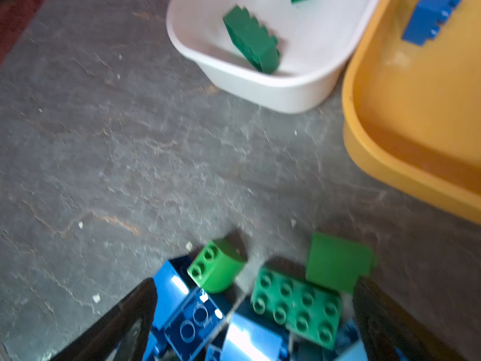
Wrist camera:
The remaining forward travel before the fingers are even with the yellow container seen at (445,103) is 11.1 cm.
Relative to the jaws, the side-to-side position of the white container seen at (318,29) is 7.2 cm to the right.
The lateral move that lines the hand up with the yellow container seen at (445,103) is 16.2 cm to the right.
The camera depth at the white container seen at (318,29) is 20.9 cm.
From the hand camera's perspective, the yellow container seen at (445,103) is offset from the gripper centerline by 6.2 cm up.
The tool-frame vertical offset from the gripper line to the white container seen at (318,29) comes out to 11.9 cm up.
